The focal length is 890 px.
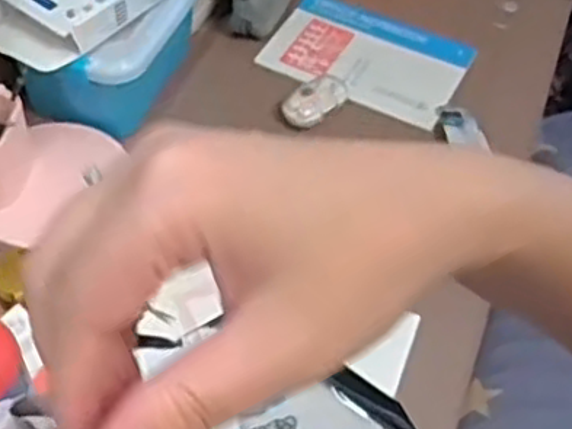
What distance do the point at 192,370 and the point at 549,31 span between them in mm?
858

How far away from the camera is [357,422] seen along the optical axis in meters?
0.67

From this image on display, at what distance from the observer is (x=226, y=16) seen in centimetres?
95.6

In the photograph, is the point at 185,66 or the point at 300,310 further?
the point at 185,66

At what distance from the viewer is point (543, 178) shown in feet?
0.83

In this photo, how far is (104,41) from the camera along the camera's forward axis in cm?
76.6

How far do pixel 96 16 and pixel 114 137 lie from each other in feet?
0.39

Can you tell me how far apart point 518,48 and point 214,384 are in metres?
0.82

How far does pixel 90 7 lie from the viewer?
753mm

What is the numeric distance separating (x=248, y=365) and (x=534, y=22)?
2.805ft

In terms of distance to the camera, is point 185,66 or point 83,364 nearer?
point 83,364

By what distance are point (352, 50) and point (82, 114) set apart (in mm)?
292

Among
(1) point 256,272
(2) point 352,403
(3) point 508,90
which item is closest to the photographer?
(1) point 256,272

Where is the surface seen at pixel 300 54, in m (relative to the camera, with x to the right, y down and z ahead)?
(0.015, -0.167, 0.927)

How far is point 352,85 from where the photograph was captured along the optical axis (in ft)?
2.92

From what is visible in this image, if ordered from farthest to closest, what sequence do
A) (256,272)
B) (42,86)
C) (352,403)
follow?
(42,86) → (352,403) → (256,272)

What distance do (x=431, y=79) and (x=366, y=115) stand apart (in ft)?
0.32

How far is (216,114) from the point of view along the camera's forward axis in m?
0.84

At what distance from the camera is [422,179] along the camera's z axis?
23.4cm

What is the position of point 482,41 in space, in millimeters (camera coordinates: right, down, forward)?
(213, -188, 974)

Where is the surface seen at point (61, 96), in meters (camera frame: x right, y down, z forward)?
(-0.209, -0.110, 0.822)

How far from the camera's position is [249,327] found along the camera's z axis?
216 mm

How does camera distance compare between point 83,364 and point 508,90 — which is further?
point 508,90
